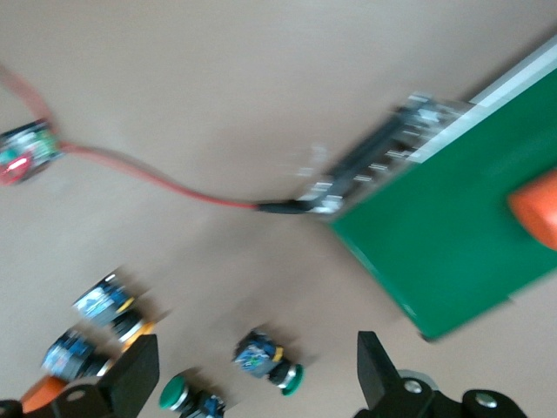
### How much further along its pointing direction must the tool tip go to reach the level of the green-capped button located at (265,362)? Report lengths in centimeters.
Around 19.3cm

### Looking at the wrist camera feed, what's the up/down separation between the green-capped button located at (265,362) and the gripper's pointing line? Report lengths in centimeters.
Down 11.8cm

